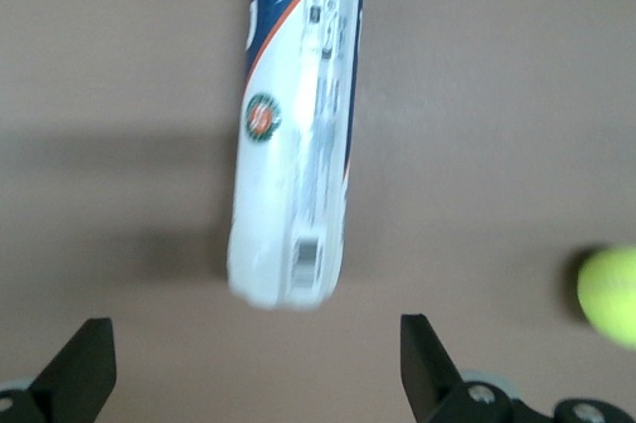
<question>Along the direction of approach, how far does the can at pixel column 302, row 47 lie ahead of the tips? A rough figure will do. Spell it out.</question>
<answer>fourteen centimetres</answer>
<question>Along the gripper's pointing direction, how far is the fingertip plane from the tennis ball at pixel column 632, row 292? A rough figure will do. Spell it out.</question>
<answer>fifteen centimetres</answer>
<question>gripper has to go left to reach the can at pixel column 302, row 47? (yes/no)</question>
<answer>no</answer>
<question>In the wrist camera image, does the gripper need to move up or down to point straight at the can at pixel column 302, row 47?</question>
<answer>up</answer>
